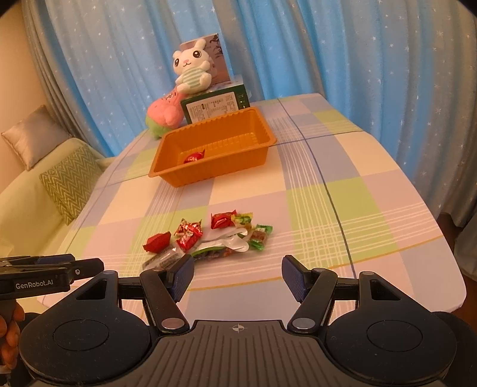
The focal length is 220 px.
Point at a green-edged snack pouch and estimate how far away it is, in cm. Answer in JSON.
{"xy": [259, 237], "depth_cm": 31.4}
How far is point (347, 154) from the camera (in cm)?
43.1
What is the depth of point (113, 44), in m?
0.826
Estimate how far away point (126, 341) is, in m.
0.045
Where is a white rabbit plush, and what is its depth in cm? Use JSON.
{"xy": [191, 63], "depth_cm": 57.5}
